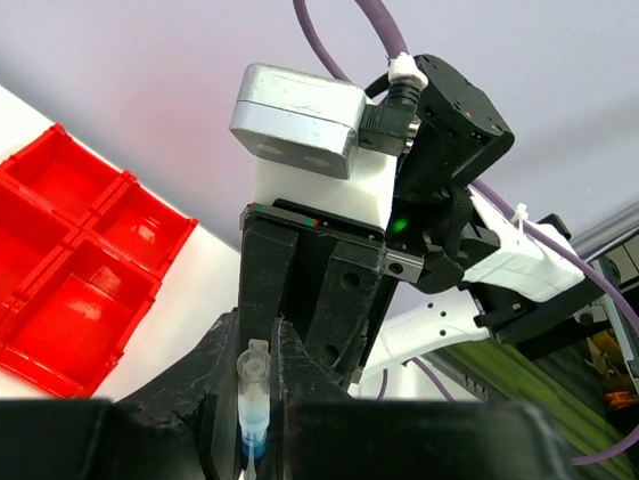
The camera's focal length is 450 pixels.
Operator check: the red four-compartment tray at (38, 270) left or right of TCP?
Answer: Left.
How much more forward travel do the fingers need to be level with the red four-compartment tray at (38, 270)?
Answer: Approximately 23.8cm.
